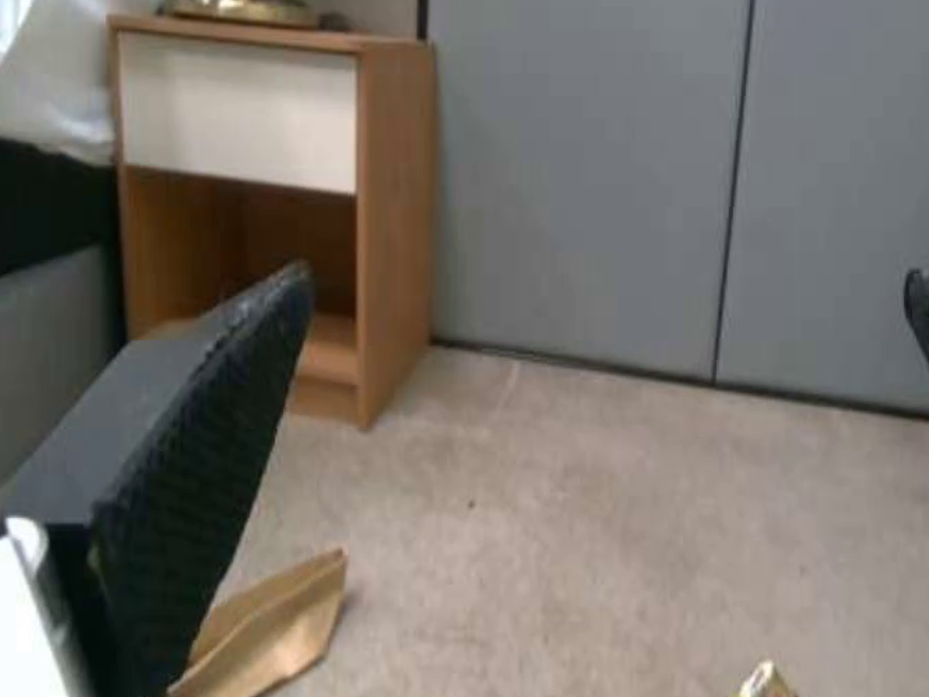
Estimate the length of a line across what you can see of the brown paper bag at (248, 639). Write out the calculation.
Actual size ≈ 9.3 cm
Edges: (225, 601), (278, 686)
Apparent size = √((278 − 225)² + (686 − 601)²) = 100 px
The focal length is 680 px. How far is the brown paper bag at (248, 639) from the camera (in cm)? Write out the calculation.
Depth = focal length × actual size ÷ apparent size = 680 × 9.3 ÷ 100 = 63.2 cm
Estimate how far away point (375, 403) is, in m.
1.070
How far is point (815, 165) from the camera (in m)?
1.165
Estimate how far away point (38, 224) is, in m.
0.916
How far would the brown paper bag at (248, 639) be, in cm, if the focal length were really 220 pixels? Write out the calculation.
Depth = focal length × actual size ÷ apparent size = 220 × 9.3 ÷ 100 = 20.5 cm
